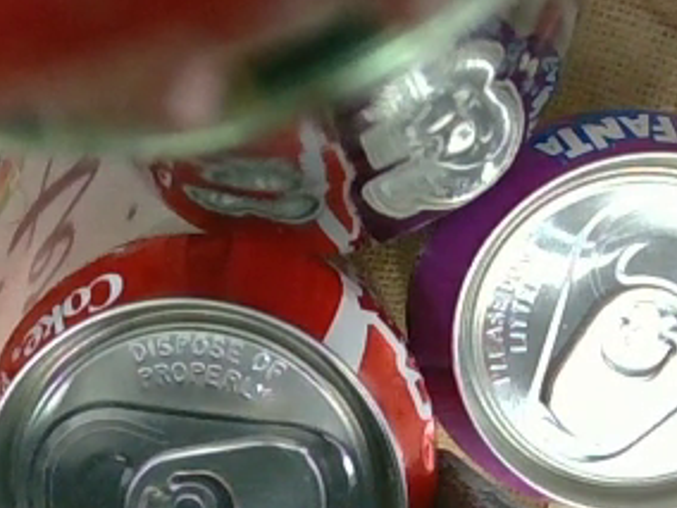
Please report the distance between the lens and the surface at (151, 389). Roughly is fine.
Looking through the camera, the surface at (151, 389) is about 110 millimeters away.
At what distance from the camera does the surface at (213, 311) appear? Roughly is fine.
In camera coordinates, the surface at (213, 311) has a depth of 113 millimeters.
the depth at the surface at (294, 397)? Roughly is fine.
The distance from the camera to the surface at (294, 397) is 113 millimeters.
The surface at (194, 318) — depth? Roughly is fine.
Along the camera's viewing axis, the surface at (194, 318) is 112 millimeters out.
